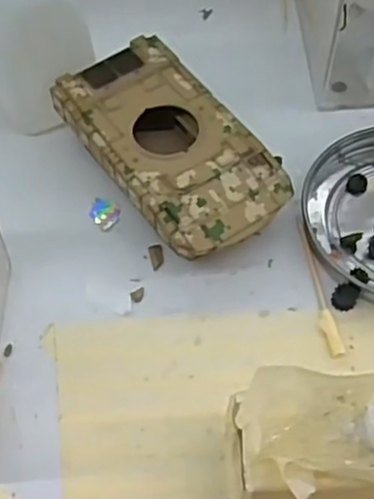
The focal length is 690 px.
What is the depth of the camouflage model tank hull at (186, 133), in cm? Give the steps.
Endpoints: (102, 59), (251, 235)
Actual span ≈ 8.9 cm
Span in pixels = √((251 - 102)² + (235 - 59)²) = 231 px
Distance = focal length · actual span / span in pixels = 690 · 8.9 / 231 = 26.6 cm
